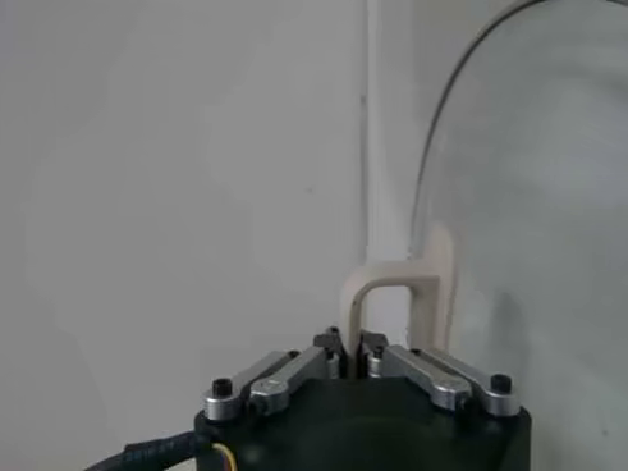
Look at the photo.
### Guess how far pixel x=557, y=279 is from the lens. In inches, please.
Around 7.0 in.

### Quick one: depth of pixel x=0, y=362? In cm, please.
55.5 cm or so.

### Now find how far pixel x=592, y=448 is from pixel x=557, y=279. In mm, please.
Around 68 mm, point to point.

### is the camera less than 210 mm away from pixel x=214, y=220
No

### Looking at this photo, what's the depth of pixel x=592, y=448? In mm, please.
Maybe 161 mm.

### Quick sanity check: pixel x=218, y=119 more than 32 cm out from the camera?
Yes

